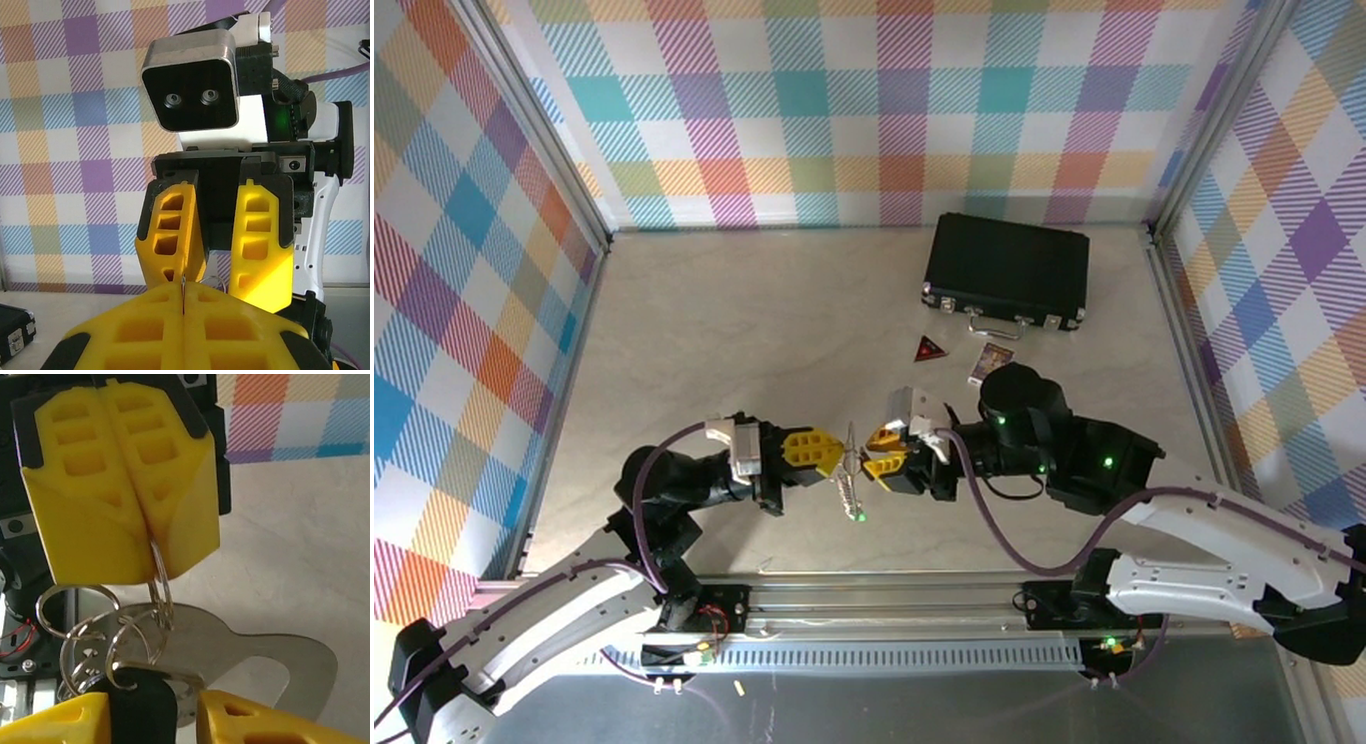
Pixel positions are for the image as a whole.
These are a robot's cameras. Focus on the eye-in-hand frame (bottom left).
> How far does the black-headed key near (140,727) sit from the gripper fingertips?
Roughly 0.8 centimeters.
